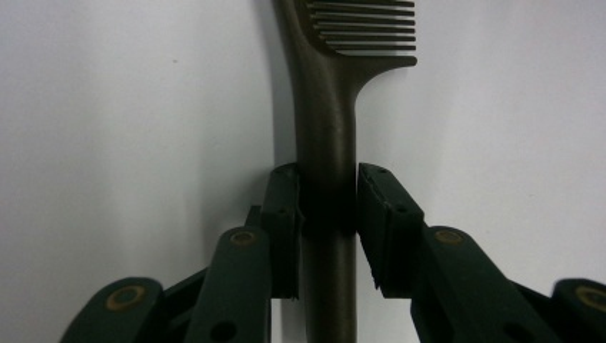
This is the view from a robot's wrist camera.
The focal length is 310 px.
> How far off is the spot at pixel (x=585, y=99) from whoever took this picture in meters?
0.156 meters from the camera.
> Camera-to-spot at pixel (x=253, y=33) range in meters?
About 0.087 meters.
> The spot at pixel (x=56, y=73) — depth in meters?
That's 0.073 meters.
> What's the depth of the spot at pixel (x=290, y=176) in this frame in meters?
Roughly 0.082 meters.
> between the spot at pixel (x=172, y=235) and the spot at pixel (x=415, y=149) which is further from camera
The farther one is the spot at pixel (x=415, y=149).
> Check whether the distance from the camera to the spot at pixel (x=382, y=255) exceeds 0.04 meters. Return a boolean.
True
